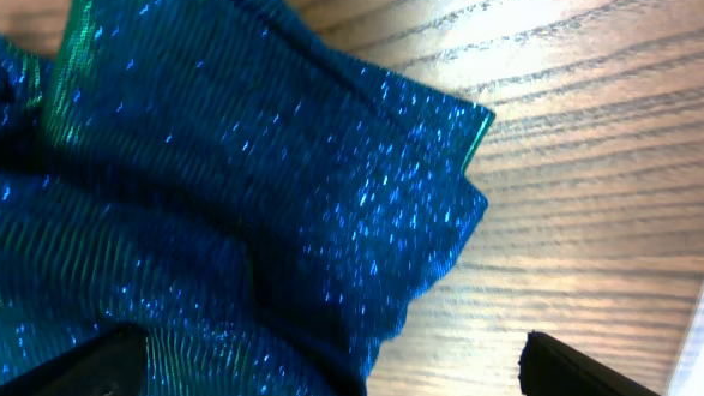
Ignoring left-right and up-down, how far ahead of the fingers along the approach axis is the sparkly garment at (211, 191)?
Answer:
The sparkly garment at (211, 191) is 50 millimeters ahead.
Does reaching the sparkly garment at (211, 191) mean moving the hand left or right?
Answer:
Should be left.
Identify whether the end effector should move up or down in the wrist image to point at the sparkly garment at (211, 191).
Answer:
Move up in the image.
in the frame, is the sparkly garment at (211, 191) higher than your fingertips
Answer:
Yes.
